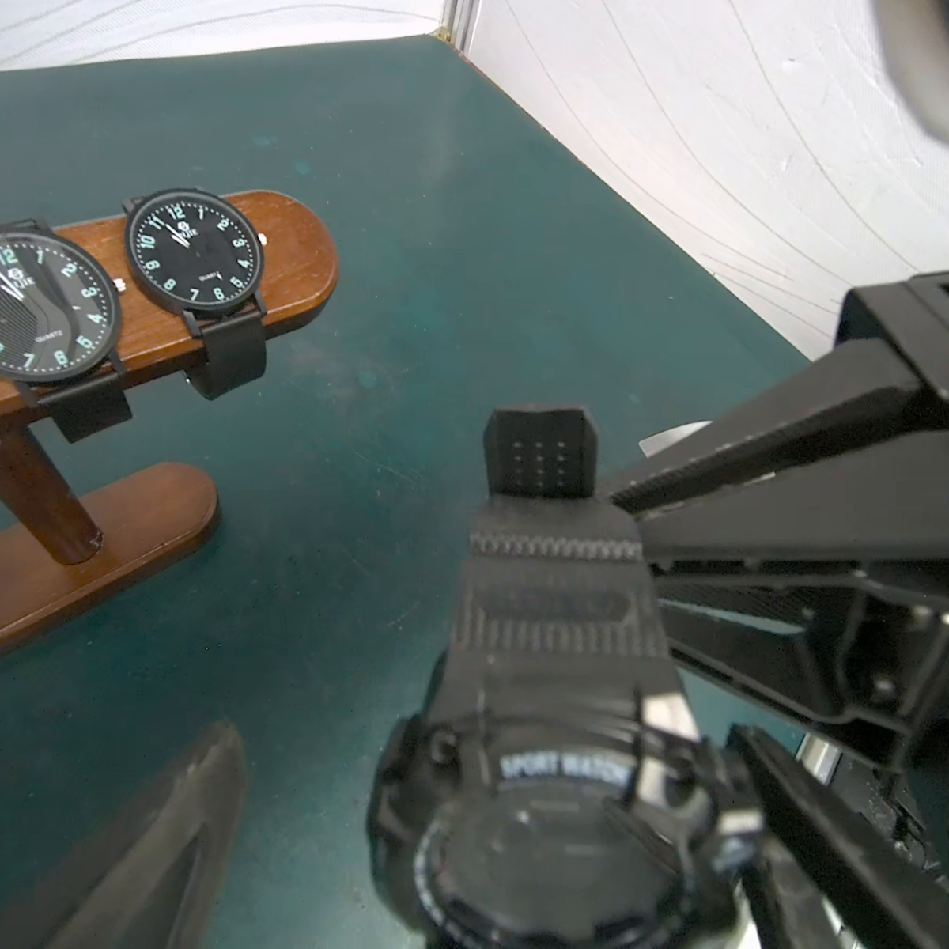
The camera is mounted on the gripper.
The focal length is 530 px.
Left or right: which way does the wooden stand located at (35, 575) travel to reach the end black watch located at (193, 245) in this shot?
Right
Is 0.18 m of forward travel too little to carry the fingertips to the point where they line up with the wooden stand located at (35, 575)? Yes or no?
No
